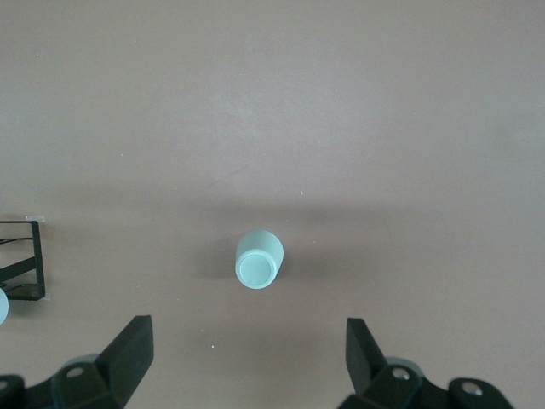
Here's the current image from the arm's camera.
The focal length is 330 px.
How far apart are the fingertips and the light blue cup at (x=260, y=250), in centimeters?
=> 27.7 cm
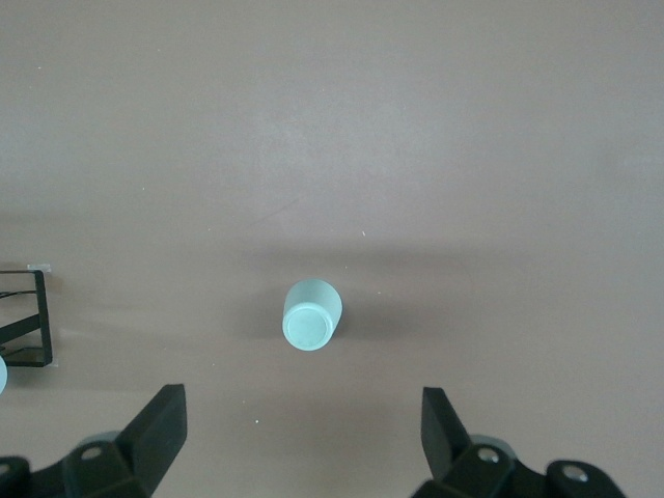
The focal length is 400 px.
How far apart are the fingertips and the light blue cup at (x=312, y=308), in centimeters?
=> 27.3 cm
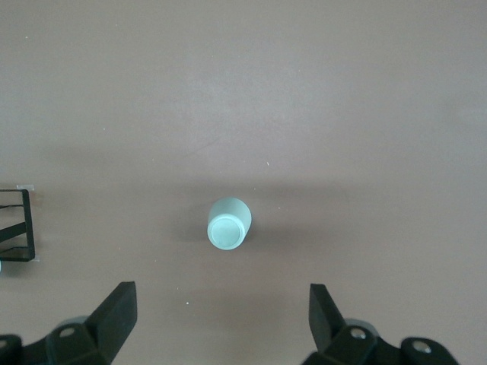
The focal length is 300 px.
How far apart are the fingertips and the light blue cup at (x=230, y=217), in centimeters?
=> 27.0 cm
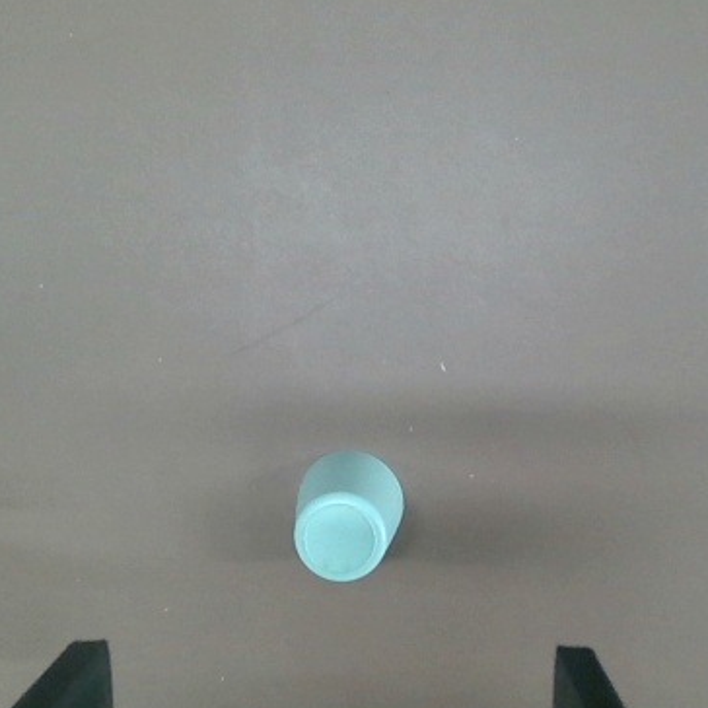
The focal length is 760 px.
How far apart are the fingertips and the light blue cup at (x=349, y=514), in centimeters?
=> 28.4 cm
